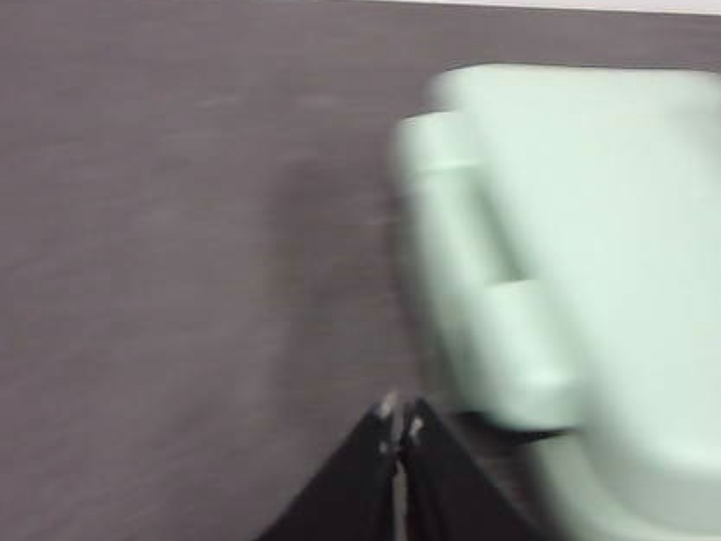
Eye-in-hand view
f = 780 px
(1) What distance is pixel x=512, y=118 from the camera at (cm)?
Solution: 35.4 centimetres
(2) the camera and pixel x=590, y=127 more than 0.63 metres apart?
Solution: No
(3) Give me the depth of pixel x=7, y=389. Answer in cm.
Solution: 32.3 centimetres
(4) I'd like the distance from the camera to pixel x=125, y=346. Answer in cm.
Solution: 34.6 centimetres
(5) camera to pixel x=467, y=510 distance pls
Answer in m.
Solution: 0.086 metres
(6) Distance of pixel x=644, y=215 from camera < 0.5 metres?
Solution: Yes
